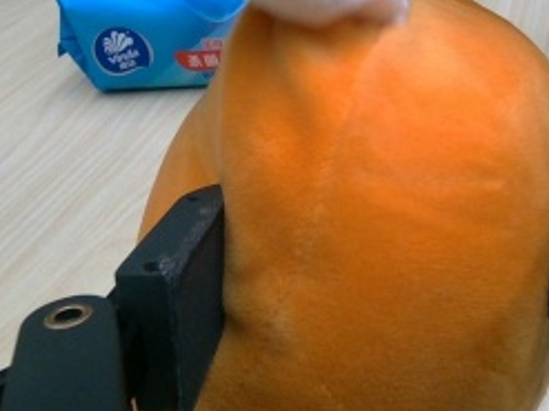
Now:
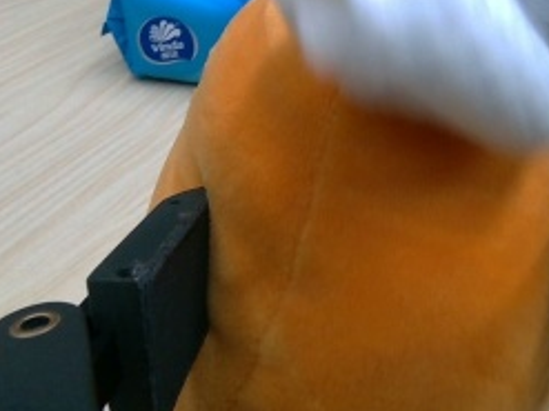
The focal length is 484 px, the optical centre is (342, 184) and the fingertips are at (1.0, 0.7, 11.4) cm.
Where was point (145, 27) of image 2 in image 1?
[98, 41]
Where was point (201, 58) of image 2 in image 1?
[159, 63]
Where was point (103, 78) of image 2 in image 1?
[70, 99]
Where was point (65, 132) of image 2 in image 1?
[40, 157]
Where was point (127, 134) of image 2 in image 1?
[99, 149]
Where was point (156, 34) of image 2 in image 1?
[110, 46]
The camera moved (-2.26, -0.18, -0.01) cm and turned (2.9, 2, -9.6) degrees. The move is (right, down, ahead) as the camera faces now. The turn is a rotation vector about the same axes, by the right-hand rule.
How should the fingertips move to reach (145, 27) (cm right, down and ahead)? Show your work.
In image 1: (98, 41)
Lens distortion: small
Without the rotation = (98, 41) rotated by (-2.9, -2, 9.6) degrees = (106, 25)
Disparity in x = 106 - 145 = -39 px
Pixels from centre = 106 - 342 = -236 px
Depth = (focal length * move right - pixels from centre * move ahead) / disparity = (484 * (-2.26) - (-236) * (-0.01)) / (-39) = (-1093.84 - 2.36) / (-39) = -1096.2 / (-39) = 28.1 cm
Right of the camera = (x - centre x) * depth / focal length = (145 - 342) * 28.1 / 484 = -11.4 cm
Down from the camera = (y - centre y) * depth / focal length = (27 - 184) * 28.1 / 484 = -9.1 cm
Offset = (right, down, depth) - fingertips = (-11.4, -9.1, 28.1) - (1.0, 0.7, 11.4) = (-12.4, -9.8, 16.7) cm
Between the fingers? no
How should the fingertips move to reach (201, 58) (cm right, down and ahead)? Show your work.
In image 1: (159, 63)
Lens distortion: small
Without the rotation = (159, 63) rotated by (-2.9, -2, 9.6) degrees = (163, 57)
Disparity in x = 163 - 201 = -38 px
Pixels from centre = 163 - 342 = -179 px
Depth = (focal length * move right - pixels from centre * move ahead) / disparity = (484 * (-2.26) - (-179) * (-0.01)) / (-38) = (-1093.84 - 1.79) / (-38) = -1095.63 / (-38) = 28.8 cm
Right of the camera = (x - centre x) * depth / focal length = (201 - 342) * 28.8 / 484 = -8.4 cm
Down from the camera = (y - centre y) * depth / focal length = (58 - 184) * 28.8 / 484 = -7.5 cm
Offset = (right, down, depth) - fingertips = (-8.4, -7.5, 28.8) - (1.0, 0.7, 11.4) = (-9.4, -8.2, 17.4) cm
Between the fingers? no
